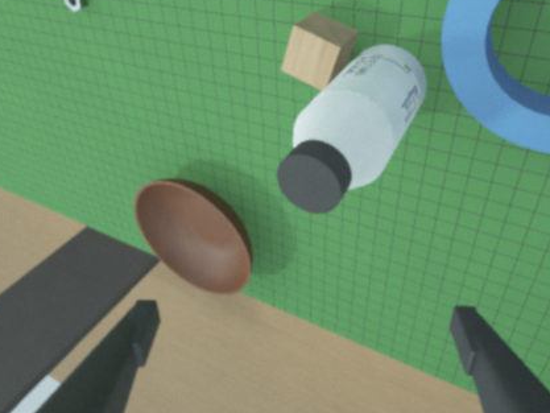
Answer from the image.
[INFO] the bowl near x=195, y=234 depth (from camera): 17.8 in
[INFO] estimated depth of the spot at x=426, y=144: 10.7 in
[INFO] the bottle near x=351, y=128 depth estimate: 7.4 in
